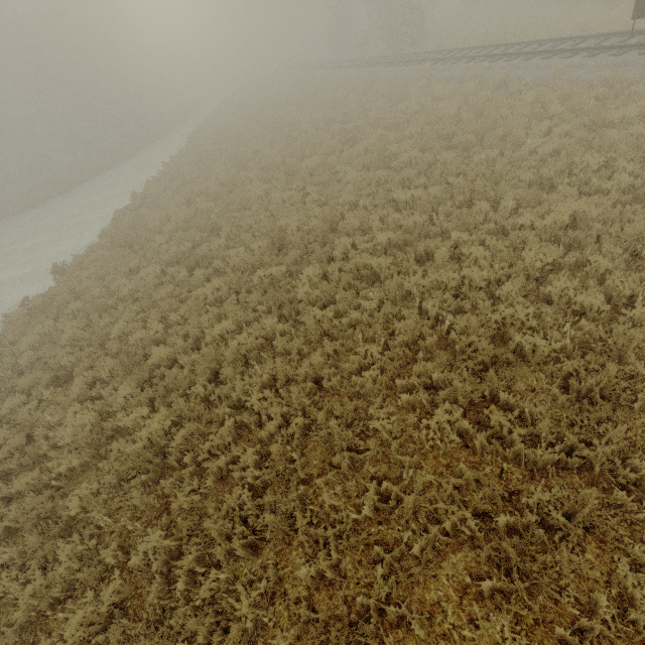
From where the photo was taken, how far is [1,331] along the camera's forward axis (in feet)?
39.9

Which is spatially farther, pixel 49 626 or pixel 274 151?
pixel 274 151

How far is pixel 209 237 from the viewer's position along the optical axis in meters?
12.7

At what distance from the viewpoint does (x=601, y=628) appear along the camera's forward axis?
302cm

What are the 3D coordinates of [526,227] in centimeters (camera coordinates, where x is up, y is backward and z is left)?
(218, -738, -467)

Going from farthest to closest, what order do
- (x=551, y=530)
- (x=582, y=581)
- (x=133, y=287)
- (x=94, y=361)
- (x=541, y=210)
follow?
(x=133, y=287), (x=94, y=361), (x=541, y=210), (x=551, y=530), (x=582, y=581)

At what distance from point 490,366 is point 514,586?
283cm

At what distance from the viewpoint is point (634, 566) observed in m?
3.40

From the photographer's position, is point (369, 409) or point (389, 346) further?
point (389, 346)

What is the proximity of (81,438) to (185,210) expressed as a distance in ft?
38.3

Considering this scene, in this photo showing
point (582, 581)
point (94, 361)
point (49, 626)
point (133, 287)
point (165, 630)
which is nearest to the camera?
point (582, 581)

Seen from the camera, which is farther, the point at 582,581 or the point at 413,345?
the point at 413,345

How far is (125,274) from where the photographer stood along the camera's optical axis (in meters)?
12.5

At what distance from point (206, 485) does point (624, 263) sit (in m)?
8.06

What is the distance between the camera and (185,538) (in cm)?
474

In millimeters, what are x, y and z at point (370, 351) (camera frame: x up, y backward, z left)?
(-535, -6012, -892)

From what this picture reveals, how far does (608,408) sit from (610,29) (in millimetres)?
20954

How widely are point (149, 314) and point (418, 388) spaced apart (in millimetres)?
8065

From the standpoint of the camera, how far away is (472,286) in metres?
6.52

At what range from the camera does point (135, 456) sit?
5812 mm

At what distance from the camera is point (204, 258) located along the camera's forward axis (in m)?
11.1

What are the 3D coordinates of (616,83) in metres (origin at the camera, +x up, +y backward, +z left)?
(7.97, -10.73, -9.78)
